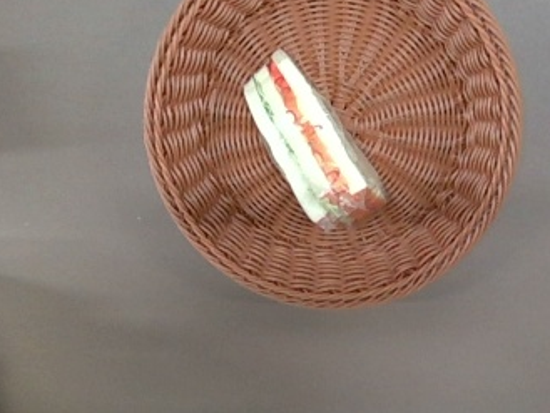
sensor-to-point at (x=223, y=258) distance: 545 millimetres
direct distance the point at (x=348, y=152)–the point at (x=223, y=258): 149 millimetres
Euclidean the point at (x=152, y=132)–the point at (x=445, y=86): 238 millimetres
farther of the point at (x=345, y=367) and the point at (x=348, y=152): The point at (x=345, y=367)
